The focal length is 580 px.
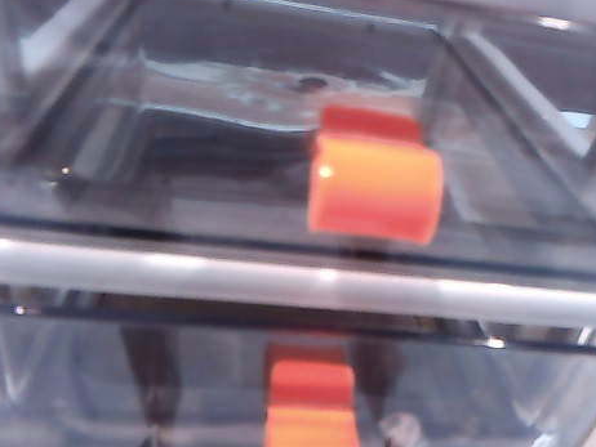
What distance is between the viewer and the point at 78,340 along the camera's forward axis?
0.345ft

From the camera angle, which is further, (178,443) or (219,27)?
(178,443)

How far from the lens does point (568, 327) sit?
10.9cm

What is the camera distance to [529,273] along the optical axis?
10.5 cm

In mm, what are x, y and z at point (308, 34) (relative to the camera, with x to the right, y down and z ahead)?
(2, -27, 82)

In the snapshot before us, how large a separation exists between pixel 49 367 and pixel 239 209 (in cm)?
4.7

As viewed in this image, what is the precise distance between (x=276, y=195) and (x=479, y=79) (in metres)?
0.04

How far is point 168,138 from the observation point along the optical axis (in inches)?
3.54

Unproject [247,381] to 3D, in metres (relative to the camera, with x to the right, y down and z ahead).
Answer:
(-0.010, 0.030, 0.113)

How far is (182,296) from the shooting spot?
0.10 m

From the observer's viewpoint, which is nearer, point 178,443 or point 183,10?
point 183,10

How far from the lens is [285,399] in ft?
0.36

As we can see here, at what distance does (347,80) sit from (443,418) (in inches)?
2.91

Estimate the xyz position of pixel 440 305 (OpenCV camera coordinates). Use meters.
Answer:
(0.025, 0.015, 0.103)

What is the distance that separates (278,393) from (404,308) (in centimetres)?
2.9

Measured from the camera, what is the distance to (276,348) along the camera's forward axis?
109 mm

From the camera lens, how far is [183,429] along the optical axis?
11.8 centimetres

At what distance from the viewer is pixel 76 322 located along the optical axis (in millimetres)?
102

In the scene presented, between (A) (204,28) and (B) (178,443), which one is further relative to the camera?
(B) (178,443)

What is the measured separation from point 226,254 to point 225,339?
20 millimetres

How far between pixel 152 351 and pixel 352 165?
5.3cm
